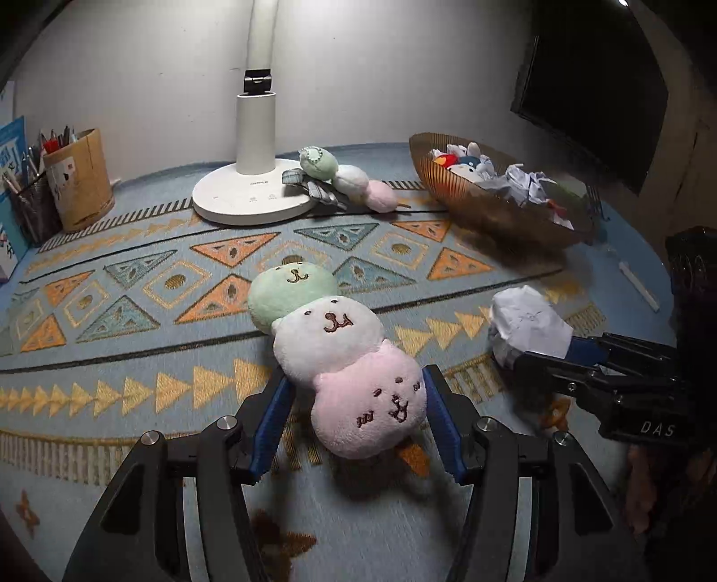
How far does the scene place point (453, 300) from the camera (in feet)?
0.699

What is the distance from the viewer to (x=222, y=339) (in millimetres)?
159

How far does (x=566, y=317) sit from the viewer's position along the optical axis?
22.1 cm

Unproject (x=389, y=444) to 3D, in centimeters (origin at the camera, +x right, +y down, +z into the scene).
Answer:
(1.3, 5.5, 9.4)

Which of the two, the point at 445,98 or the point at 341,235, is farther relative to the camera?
the point at 445,98

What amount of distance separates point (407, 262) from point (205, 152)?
12.58 inches

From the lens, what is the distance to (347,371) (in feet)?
0.326

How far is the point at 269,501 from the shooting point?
0.101 metres

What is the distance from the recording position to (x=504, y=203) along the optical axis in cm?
20.7

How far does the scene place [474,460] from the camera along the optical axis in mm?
63

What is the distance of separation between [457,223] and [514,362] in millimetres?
212

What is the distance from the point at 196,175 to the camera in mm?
312

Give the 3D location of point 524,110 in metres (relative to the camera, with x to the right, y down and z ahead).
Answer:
(0.258, -0.288, 0.288)

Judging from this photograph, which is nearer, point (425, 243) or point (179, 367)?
point (179, 367)

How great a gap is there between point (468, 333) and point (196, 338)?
0.189 meters

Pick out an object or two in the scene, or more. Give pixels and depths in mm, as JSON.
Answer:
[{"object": "woven basket", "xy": [471, 197], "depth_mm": 228}, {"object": "dango plush", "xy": [332, 340], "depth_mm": 105}]

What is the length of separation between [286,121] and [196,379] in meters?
0.347

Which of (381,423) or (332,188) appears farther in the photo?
(332,188)
